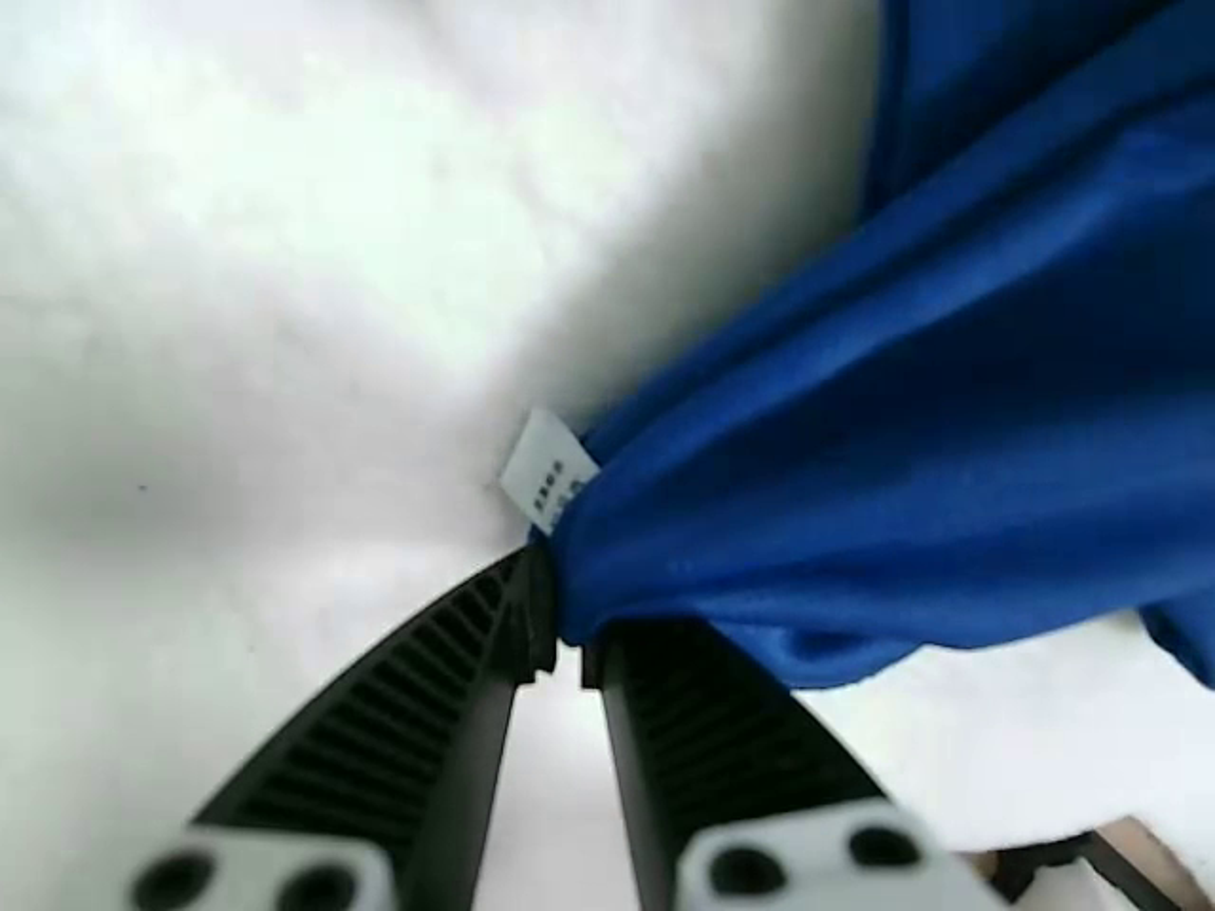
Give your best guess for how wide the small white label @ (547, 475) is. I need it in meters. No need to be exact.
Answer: approximately 0.01 m
